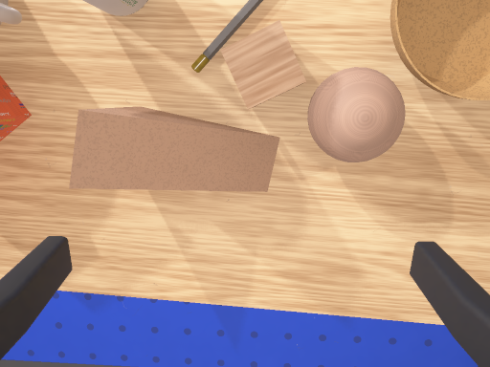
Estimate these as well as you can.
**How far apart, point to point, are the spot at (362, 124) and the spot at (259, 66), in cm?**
8

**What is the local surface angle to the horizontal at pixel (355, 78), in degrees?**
50

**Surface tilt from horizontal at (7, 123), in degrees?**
90

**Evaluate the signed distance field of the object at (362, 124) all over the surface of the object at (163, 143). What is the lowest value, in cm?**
3

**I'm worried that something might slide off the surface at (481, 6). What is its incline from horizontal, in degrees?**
0

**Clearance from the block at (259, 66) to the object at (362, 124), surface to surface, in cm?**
1

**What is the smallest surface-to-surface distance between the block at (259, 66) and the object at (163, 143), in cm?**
2

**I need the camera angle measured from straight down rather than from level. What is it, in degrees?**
13

